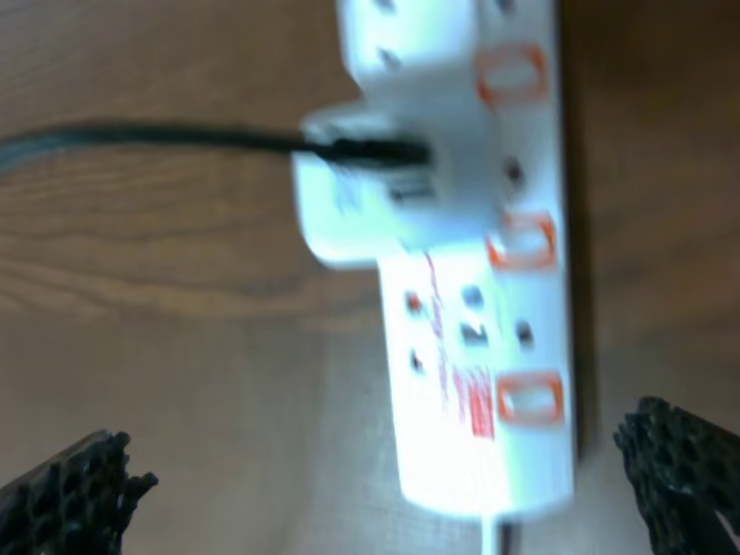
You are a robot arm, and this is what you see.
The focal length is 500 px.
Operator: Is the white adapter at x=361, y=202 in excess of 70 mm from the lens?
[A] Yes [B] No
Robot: [A]
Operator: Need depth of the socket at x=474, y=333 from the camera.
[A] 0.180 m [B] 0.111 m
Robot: [A]
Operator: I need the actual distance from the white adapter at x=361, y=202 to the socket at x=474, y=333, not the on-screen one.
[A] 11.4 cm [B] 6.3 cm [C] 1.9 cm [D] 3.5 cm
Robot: [B]
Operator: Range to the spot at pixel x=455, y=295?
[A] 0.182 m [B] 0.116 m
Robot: [A]
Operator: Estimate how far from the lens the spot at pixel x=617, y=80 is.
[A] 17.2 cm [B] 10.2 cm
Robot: [A]
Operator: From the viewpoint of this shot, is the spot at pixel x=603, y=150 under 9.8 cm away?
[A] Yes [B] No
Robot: [B]
